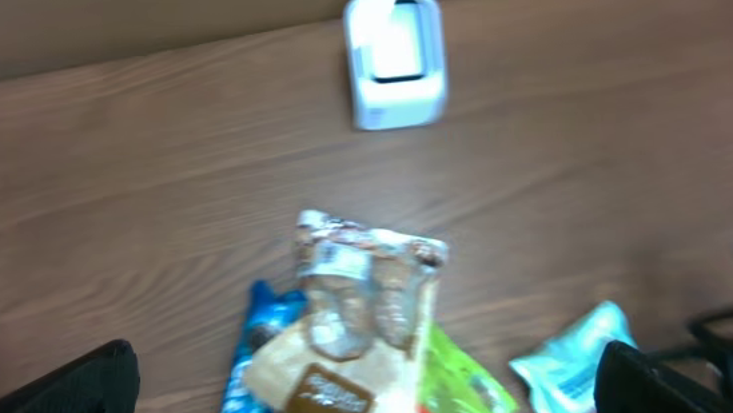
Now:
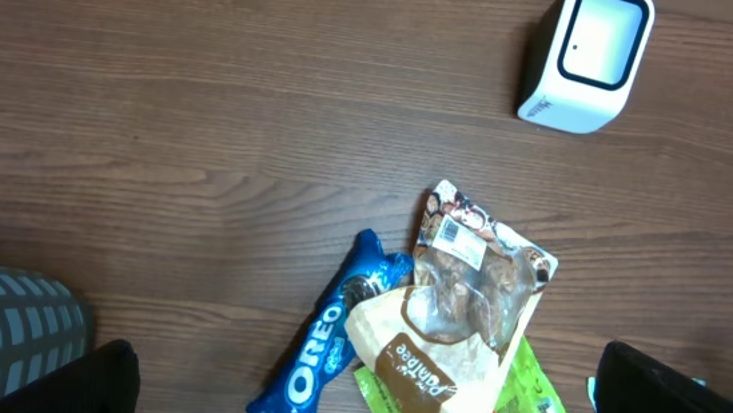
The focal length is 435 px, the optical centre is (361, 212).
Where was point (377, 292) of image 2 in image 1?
[277, 334]
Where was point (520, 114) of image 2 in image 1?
[364, 127]
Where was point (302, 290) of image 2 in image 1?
[218, 357]
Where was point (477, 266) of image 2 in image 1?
[363, 276]
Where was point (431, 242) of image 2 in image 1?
[314, 270]
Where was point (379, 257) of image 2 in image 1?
[271, 301]
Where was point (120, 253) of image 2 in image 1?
hidden
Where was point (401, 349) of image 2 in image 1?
[315, 379]
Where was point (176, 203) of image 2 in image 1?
[77, 321]
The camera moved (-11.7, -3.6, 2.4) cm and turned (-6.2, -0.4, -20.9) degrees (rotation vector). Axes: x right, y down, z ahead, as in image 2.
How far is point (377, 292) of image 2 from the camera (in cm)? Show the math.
Same point in image 1: (277, 334)
Lens distortion: small
Corrected for the turn = (277, 334) rotated by (6.2, 0.4, 20.9) degrees = (253, 249)
Disparity in x = 253 - 377 = -124 px
Pixels from centre = 253 - 361 = -108 px
Depth = (focal length × move right - pixels from centre × move ahead) / disparity = (435 × (-11.7) - (-108) × 2.4) / (-124) = (-5089.5 - (-259.2)) / (-124) = -4830.3 / (-124) = 39.0 cm
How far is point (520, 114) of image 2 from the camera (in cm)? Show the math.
Same point in image 1: (364, 127)
Lens distortion: small
Corrected for the turn = (364, 127) rotated by (6.2, 0.4, 20.9) degrees = (407, 85)
Disparity in x = 407 - 520 = -113 px
Pixels from centre = 407 - 361 = 46 px
Depth = (focal length × move right - pixels from centre × move ahead) / disparity = (435 × (-11.7) - 46 × 2.4) / (-113) = (-5089.5 - 110.4) / (-113) = -5199.9 / (-113) = 46.0 cm
